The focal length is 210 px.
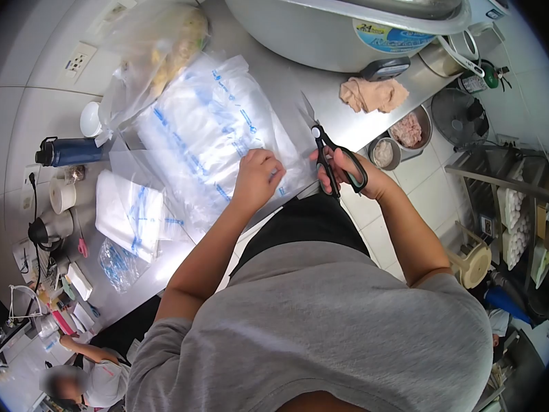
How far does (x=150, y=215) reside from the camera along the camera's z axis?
49.6 centimetres

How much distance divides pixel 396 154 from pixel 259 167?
41.60 inches

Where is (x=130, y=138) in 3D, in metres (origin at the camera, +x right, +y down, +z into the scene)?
(-0.397, -0.193, 0.466)

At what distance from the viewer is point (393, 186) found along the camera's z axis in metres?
0.316

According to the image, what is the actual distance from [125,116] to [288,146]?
34.7 centimetres

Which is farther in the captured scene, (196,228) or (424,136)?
(424,136)

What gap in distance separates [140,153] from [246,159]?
0.316 m

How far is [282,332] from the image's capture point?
0.157m

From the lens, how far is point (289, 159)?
436 millimetres

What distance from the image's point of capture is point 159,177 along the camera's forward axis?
0.478m

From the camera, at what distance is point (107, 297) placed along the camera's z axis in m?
0.980

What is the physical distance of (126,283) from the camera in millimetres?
583

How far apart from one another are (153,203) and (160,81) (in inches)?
12.36

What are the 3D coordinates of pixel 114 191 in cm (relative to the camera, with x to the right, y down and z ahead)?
(-46.7, -4.6, 48.4)

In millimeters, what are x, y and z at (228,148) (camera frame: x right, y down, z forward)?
(-100, -127, 443)

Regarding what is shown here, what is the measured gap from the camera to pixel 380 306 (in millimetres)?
159

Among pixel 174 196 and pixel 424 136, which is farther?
pixel 424 136

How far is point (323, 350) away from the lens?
0.444 feet

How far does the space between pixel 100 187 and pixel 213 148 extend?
0.423m

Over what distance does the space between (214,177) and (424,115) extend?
4.220 ft
